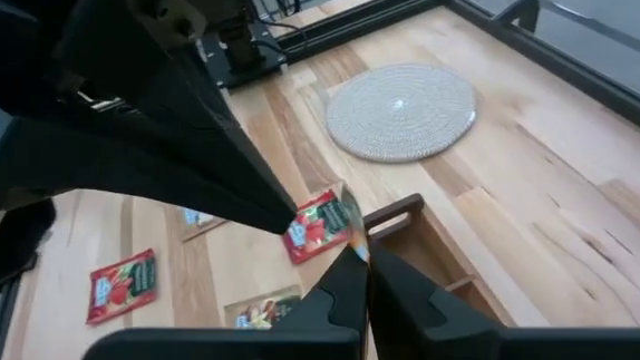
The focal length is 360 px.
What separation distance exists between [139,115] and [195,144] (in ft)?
0.058

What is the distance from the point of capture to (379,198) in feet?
1.314

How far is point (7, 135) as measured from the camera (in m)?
0.087

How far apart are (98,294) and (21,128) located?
378 millimetres

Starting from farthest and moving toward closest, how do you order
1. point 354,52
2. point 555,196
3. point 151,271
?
point 354,52, point 151,271, point 555,196

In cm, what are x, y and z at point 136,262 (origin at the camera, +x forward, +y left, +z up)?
(41.5, 20.9, -9.4)

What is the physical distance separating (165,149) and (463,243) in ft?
1.012

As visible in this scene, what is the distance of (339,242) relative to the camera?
37.6cm

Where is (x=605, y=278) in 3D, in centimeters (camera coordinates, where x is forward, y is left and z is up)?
(29.4, -24.2, -8.3)

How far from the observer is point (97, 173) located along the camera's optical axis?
0.101 m

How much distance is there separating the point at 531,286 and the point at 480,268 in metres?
0.043

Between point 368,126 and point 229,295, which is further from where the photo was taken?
point 368,126

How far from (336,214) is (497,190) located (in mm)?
172

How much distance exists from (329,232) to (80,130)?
305 mm

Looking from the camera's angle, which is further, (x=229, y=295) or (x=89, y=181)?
(x=229, y=295)

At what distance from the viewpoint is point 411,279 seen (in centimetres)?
7.8

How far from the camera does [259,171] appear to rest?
0.370ft

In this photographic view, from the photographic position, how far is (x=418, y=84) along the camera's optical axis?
0.503m

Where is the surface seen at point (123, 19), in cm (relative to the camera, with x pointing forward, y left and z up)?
(8.8, 4.7, 3.8)

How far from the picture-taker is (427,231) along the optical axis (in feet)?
1.057

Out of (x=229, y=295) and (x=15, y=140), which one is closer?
(x=15, y=140)

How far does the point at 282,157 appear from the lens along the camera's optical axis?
479 millimetres

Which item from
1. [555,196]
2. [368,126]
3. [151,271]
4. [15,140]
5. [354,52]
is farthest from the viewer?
[354,52]
